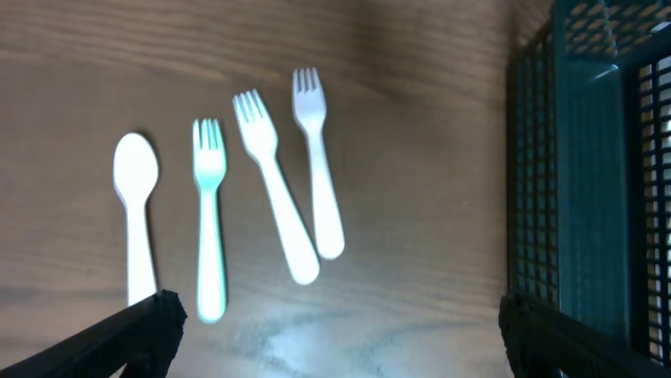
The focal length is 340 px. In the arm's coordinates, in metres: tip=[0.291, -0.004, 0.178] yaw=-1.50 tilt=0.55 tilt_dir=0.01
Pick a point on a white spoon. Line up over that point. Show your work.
White spoon: at (134, 210)
Spot straight below the gripper: (327, 251)
Gap right in the picture ~ -0.158 m
Gap up in the picture ~ 0.032 m
Picture right, in the arm's axes = (cos(yaw), sin(yaw)) = (cos(-1.50), sin(-1.50)) = (0.071, -0.997)
Picture up, in the arm's axes = (-sin(yaw), cos(yaw)) = (0.997, 0.071)
Move = gap right * picture right + gap up * picture up = -0.158 * (0.071, -0.997) + 0.032 * (0.997, 0.071) = (0.021, 0.160) m
Goal = tip + move = (0.291, -0.004) + (0.021, 0.160) = (0.312, 0.156) m
Distance to move = sqrt(0.021**2 + 0.160**2) = 0.161 m
Already lined up (within 0.02 m)? 0.161 >= 0.02, so no
